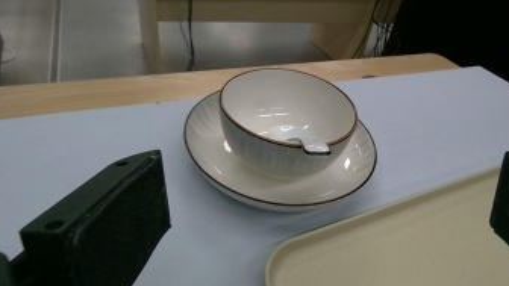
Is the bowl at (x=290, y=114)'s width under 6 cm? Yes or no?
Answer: No.
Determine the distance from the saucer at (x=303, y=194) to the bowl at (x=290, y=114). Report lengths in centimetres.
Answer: 8.4 cm.
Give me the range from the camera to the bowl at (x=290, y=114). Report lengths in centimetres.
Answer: 32.0 cm.
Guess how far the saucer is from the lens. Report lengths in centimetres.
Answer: 28.2 cm.
